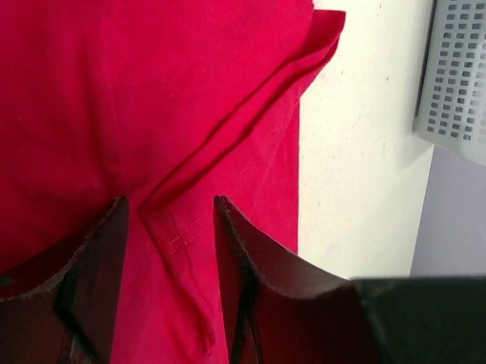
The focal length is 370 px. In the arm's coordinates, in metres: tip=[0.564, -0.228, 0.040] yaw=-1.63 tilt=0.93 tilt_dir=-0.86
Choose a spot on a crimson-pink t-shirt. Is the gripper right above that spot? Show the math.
Crimson-pink t-shirt: pixel (25, 49)
Going straight down, the gripper lands at: (155, 192)
Error right in the image ~ -0.048 m
Error up in the image ~ 0.058 m
Image right, in the arm's axes = (cos(yaw), sin(yaw)) = (cos(-1.63), sin(-1.63)) = (-0.059, -0.998)
Image up, in the arm's axes = (-sin(yaw), cos(yaw)) = (0.998, -0.059)
Move = error right * image right + error up * image up = -0.048 * (-0.059, -0.998) + 0.058 * (0.998, -0.059) = (0.061, 0.044) m
Goal = tip + move = (0.564, -0.228) + (0.061, 0.044) = (0.625, -0.184) m
Length of the move = sqrt(0.061**2 + 0.044**2) = 0.075 m
Lined up (within 0.02 m)? 0.075 >= 0.02, so no
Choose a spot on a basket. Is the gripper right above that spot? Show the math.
Basket: pixel (462, 31)
Going straight down, the gripper lands at: (155, 192)
Error right in the image ~ 0.431 m
Error up in the image ~ 0.076 m
Image right, in the arm's axes = (cos(yaw), sin(yaw)) = (cos(-1.63), sin(-1.63)) = (-0.059, -0.998)
Image up, in the arm's axes = (-sin(yaw), cos(yaw)) = (0.998, -0.059)
Move = error right * image right + error up * image up = 0.431 * (-0.059, -0.998) + 0.076 * (0.998, -0.059) = (0.050, -0.435) m
Goal = tip + move = (0.564, -0.228) + (0.050, -0.435) = (0.614, -0.663) m
Length of the move = sqrt(0.050**2 + (-0.435)**2) = 0.438 m
Lined up (within 0.02 m)? 0.438 >= 0.02, so no
